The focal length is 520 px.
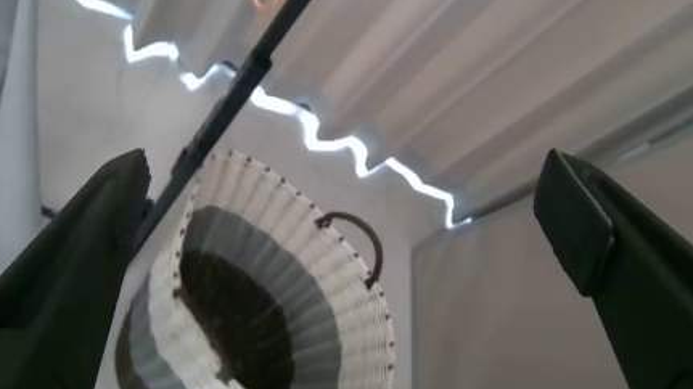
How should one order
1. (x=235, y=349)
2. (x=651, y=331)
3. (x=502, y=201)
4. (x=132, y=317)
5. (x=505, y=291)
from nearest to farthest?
1. (x=651, y=331)
2. (x=132, y=317)
3. (x=235, y=349)
4. (x=505, y=291)
5. (x=502, y=201)

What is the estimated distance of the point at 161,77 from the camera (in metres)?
1.391

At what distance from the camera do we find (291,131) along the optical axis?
1.584 metres

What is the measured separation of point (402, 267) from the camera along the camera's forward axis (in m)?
1.655

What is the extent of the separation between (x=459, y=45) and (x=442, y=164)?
48.9 centimetres

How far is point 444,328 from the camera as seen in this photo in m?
1.492

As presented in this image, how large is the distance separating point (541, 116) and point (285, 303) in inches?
35.81

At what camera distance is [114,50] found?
1340 mm

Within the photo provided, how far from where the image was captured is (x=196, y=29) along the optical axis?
1.356m

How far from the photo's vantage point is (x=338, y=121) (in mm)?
1579

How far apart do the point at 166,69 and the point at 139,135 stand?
0.801 feet

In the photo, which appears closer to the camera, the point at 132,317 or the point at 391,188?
the point at 132,317

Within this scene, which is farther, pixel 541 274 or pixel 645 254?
pixel 541 274

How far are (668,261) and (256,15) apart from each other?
132.1 cm

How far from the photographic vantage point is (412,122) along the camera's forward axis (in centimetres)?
156.0

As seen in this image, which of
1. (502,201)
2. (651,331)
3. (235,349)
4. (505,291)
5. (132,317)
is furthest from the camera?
(502,201)

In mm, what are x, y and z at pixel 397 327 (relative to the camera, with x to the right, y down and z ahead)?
(144, 388, 1559)

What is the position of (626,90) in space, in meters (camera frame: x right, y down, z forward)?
(0.720, -0.271, 1.397)

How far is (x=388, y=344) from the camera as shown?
85.9 centimetres

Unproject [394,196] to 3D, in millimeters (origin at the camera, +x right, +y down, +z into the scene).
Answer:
(150, 5, 1745)

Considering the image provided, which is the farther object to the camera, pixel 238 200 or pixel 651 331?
pixel 238 200

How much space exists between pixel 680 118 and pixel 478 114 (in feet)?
1.704

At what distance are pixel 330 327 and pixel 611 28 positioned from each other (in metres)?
0.947
